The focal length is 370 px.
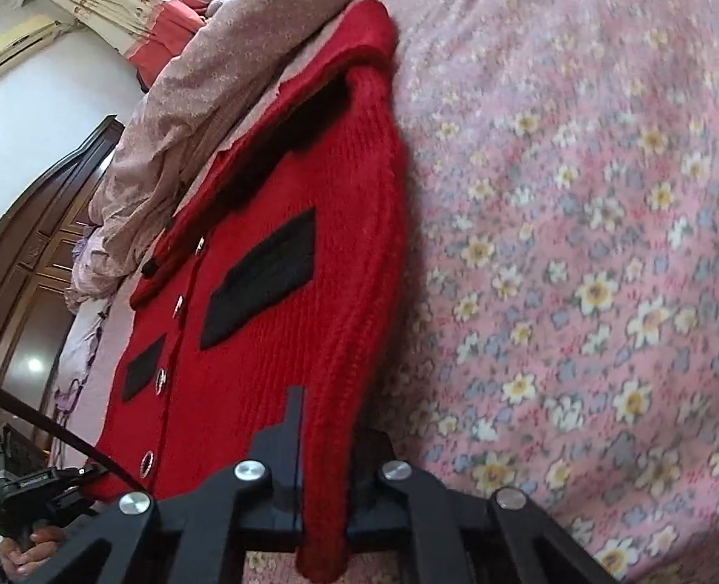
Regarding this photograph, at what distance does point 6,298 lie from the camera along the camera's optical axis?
1016 millimetres

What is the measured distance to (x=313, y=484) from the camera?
0.07m

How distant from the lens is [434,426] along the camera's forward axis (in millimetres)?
105

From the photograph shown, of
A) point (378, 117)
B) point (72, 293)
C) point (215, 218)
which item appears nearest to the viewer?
point (378, 117)

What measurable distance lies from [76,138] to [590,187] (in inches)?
94.53

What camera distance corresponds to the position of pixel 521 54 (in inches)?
5.14

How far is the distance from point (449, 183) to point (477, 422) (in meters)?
0.09

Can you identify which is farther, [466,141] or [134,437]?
[134,437]

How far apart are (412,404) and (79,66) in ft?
9.66

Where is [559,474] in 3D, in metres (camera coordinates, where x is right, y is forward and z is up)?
(0.050, 0.073, -0.043)

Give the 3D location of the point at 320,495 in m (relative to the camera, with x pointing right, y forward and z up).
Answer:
(-0.007, 0.072, -0.044)

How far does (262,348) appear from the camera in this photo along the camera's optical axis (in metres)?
0.17

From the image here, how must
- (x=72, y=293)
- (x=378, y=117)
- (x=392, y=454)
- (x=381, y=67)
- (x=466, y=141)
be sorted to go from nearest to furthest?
(x=392, y=454) < (x=466, y=141) < (x=378, y=117) < (x=381, y=67) < (x=72, y=293)

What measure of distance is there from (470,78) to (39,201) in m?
1.98

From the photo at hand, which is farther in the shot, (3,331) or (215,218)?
(3,331)

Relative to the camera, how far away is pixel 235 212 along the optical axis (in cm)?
29.8

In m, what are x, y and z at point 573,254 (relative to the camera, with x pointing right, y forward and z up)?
(0.061, 0.092, 0.011)

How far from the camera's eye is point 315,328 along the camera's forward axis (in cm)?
14.4

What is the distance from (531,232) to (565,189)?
18 millimetres

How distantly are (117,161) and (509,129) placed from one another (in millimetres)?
843

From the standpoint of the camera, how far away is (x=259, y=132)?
0.26 m

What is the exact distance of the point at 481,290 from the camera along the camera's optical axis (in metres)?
0.11

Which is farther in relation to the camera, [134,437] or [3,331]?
[3,331]
